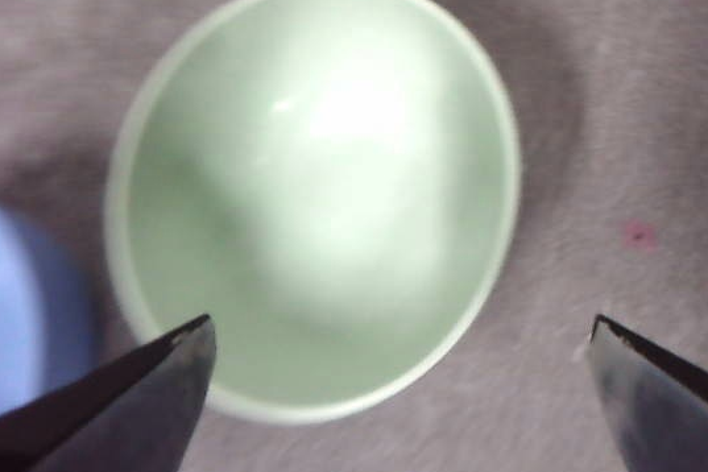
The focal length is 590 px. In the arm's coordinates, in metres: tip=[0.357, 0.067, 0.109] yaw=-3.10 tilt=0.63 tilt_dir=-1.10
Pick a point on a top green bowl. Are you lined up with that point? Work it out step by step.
Top green bowl: at (313, 187)
Where the gripper would land, going straight down: (482, 347)
Gap right in the image ≈ -0.067 m
Gap up in the image ≈ 0.061 m
Image right, in the arm's axes = (cos(yaw), sin(yaw)) = (cos(-3.10), sin(-3.10)) = (-0.999, -0.042)
Image up, in the arm's axes = (-sin(yaw), cos(yaw)) = (0.042, -0.999)
Move = gap right · image right + gap up · image up = -0.067 · (-0.999, -0.042) + 0.061 · (0.042, -0.999) = (0.069, -0.058) m
New position = tip + move = (0.357, 0.067) + (0.069, -0.058) = (0.426, 0.009) m
Distance to move = √(0.069² + (-0.058)²) = 0.090 m
Lined up (within 0.02 m)? 0.090 ≥ 0.02, so no
